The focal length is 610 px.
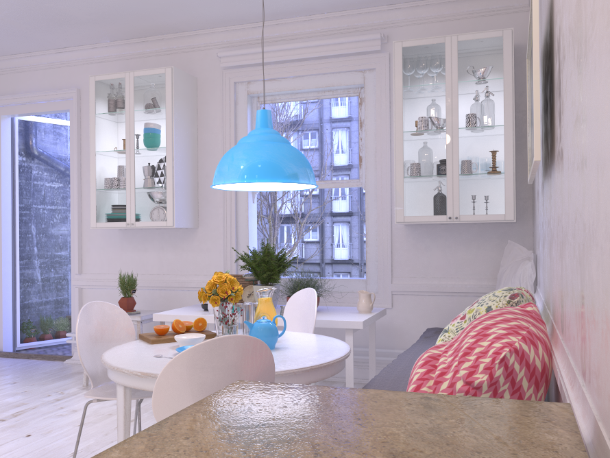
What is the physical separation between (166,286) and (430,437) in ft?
15.4

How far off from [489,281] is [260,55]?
2.57m

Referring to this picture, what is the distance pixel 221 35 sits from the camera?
5.23 metres

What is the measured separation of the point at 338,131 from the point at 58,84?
2.78 m

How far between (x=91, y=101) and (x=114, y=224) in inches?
42.1

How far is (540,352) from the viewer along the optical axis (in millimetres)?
1906

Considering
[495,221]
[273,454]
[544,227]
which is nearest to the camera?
[273,454]

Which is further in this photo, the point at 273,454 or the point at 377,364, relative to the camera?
the point at 377,364

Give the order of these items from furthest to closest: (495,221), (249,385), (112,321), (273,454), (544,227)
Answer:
(495,221)
(112,321)
(544,227)
(249,385)
(273,454)

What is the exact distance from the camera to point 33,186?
21.0 feet

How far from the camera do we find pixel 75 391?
4603mm

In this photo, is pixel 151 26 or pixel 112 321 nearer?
pixel 112 321

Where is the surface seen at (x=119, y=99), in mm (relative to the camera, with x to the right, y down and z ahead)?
(-1550, -1086, 5110)

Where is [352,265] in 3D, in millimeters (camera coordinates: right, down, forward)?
(651, 501, 8287)

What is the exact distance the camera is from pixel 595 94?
1.04 metres

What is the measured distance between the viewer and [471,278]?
179 inches

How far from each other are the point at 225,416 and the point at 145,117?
434 centimetres

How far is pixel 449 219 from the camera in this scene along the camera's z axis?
4193mm

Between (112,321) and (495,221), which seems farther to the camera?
(495,221)

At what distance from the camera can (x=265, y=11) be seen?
4828 millimetres

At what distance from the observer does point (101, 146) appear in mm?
5163

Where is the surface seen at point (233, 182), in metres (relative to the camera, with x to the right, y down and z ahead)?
(-0.35, -0.23, 2.97)

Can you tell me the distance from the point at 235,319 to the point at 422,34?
2838 millimetres
